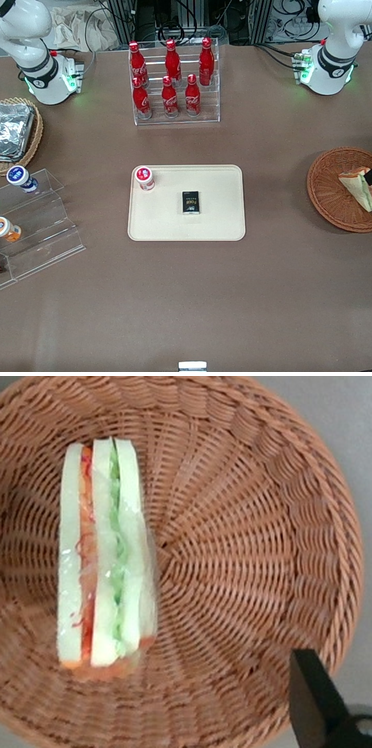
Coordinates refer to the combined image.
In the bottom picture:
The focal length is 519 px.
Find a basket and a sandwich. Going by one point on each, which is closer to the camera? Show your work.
Basket: at (232, 560), depth ≈ 37.4 cm
Sandwich: at (105, 556), depth ≈ 29.7 cm
Compare the depths: 29.7 < 37.4
Closer to the camera: sandwich
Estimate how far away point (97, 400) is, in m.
0.346
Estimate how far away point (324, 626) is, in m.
0.348
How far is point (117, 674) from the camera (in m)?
0.284
